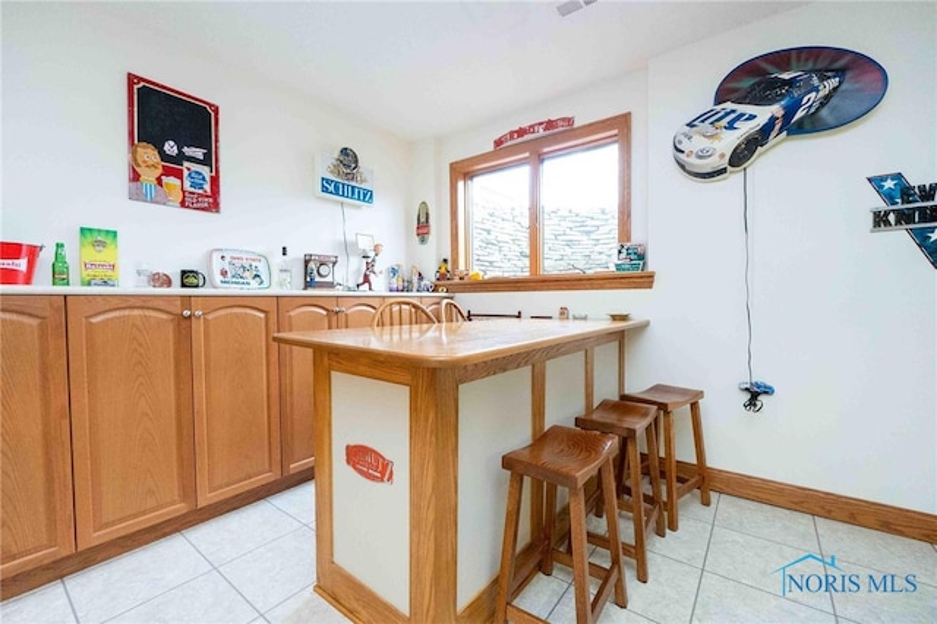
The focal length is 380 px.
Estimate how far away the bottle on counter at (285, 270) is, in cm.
268.0
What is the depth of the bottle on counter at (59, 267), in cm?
174.3
